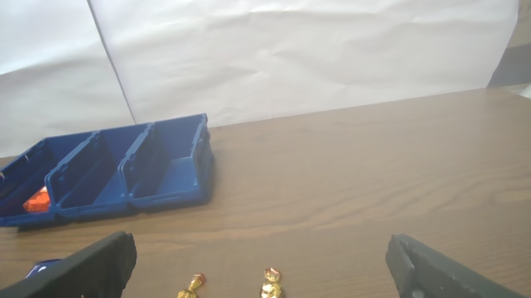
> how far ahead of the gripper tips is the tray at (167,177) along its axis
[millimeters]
Around 304 millimeters forward.
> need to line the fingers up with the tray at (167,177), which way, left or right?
For the tray at (167,177), it's left.
